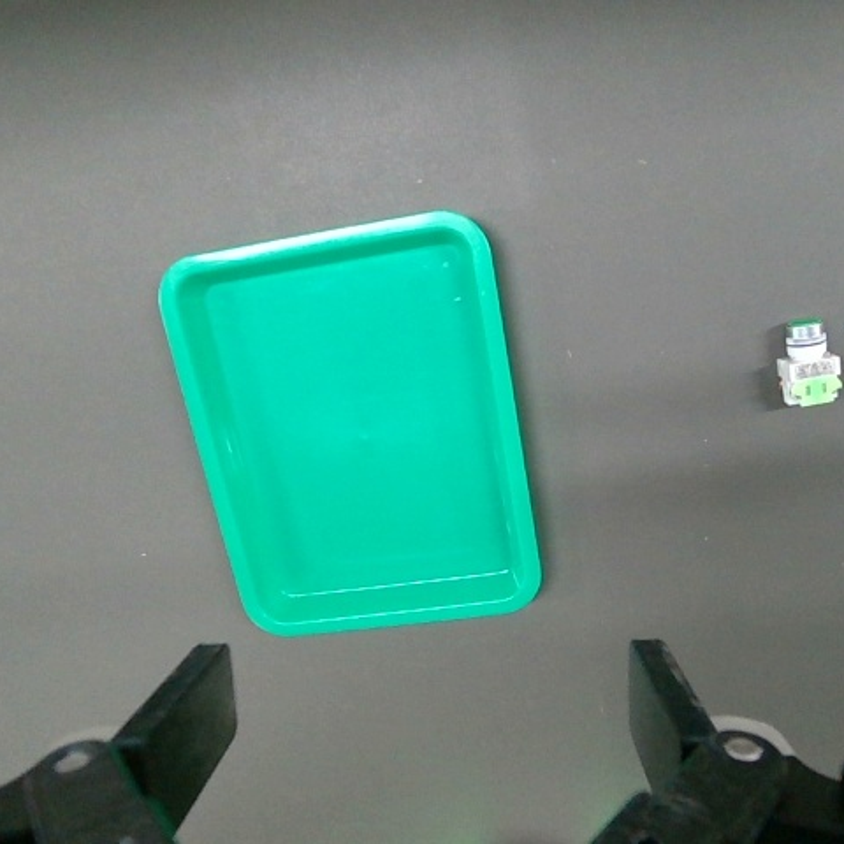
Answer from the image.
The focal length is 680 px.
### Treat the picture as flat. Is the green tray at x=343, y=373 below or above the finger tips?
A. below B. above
B

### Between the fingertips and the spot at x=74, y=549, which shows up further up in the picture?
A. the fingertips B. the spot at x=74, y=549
B

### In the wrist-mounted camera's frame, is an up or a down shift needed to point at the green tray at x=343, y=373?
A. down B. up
B

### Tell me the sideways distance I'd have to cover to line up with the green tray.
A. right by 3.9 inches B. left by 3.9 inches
B

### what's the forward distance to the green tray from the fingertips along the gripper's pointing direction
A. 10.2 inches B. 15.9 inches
B

